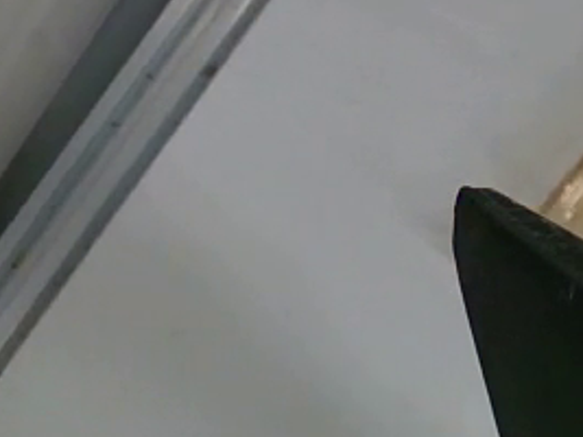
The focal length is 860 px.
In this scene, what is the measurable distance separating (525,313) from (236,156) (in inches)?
10.24

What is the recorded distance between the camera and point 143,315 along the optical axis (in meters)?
0.37

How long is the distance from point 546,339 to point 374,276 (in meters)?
0.24

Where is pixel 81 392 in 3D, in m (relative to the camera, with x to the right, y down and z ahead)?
(-0.091, 0.074, 0.373)

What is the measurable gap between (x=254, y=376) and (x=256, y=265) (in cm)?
4.5

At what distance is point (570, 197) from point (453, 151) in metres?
0.05

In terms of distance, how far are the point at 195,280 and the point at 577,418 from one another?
274mm

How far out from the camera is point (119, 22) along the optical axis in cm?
45.0

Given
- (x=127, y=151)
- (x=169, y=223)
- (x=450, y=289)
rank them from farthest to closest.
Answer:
(x=127, y=151) > (x=169, y=223) > (x=450, y=289)

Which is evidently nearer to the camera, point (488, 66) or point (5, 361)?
point (488, 66)

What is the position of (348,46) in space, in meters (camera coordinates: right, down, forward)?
(0.024, -0.074, 0.366)

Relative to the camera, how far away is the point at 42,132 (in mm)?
451

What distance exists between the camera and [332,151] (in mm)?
362

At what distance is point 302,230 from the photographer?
0.36 m

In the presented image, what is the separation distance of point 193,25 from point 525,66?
0.16m

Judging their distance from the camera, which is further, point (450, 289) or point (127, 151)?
point (127, 151)

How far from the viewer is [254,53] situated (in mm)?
375

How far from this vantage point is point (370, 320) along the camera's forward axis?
0.35 metres

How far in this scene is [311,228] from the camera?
0.36m

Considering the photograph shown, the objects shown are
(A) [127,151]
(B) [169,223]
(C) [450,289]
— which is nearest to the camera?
(C) [450,289]

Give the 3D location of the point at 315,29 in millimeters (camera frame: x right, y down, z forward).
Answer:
(10, -83, 370)

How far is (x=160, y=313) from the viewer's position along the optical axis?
0.37 meters
